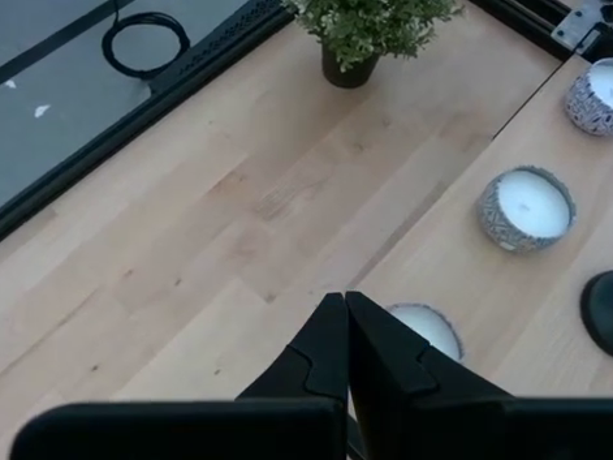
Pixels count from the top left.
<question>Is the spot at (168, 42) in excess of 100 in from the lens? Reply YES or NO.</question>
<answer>NO</answer>
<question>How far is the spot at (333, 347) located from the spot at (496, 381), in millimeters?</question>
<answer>approximately 257 mm</answer>
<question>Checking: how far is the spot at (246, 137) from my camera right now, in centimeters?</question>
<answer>approximately 51.3 cm</answer>
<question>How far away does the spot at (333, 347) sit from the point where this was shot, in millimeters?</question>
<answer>approximately 74 mm</answer>
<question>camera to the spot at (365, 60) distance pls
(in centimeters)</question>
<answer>approximately 51.0 cm</answer>
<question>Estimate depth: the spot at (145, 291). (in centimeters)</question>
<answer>approximately 43.3 cm</answer>
